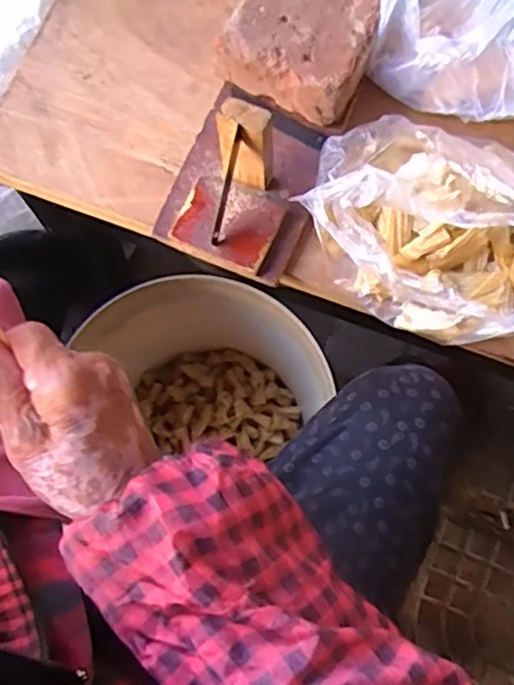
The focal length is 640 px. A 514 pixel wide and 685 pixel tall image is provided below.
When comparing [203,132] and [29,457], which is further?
[203,132]

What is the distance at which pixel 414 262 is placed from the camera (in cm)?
53.0

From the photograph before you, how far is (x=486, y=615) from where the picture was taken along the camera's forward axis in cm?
90.1

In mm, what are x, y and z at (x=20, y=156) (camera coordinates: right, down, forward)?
(-213, -168, 594)

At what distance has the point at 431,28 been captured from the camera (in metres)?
0.56

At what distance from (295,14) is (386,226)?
19.2cm

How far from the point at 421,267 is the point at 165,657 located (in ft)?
1.20

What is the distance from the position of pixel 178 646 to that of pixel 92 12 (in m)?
0.58

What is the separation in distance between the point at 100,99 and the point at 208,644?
511 millimetres

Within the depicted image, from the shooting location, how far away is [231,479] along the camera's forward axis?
0.29m

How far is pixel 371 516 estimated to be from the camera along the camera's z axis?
46.0 cm

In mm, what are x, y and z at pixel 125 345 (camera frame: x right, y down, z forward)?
(-161, 4, 793)

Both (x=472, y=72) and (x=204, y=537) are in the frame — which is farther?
(x=472, y=72)

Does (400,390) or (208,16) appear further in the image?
(208,16)

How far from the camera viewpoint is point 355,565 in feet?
1.50

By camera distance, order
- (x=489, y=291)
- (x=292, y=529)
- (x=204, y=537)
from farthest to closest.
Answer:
(x=489, y=291)
(x=292, y=529)
(x=204, y=537)

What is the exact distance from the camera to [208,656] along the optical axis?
10.59 inches

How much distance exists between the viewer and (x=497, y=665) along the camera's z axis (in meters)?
0.88

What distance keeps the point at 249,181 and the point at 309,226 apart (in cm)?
6.4

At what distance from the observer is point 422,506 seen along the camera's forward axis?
47.1 cm

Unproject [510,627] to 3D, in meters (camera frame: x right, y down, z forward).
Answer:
(0.361, 0.405, 0.890)

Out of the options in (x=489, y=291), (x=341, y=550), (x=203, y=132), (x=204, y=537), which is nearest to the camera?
(x=204, y=537)

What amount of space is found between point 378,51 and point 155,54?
8.12 inches
